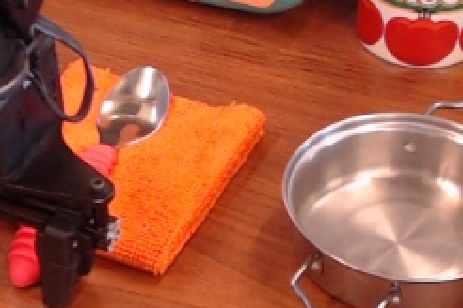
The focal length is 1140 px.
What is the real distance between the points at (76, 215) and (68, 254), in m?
0.02
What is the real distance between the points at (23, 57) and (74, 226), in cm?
6.6
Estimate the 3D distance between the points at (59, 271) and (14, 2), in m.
0.11
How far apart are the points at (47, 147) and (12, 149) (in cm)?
2.2
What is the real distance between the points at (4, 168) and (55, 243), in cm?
3.4
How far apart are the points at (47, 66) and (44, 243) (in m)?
0.07
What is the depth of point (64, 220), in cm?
42.7
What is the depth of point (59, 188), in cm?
41.8
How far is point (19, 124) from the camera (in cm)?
41.5
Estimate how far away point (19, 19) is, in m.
0.38
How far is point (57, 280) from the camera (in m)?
0.44
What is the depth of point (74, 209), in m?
0.43
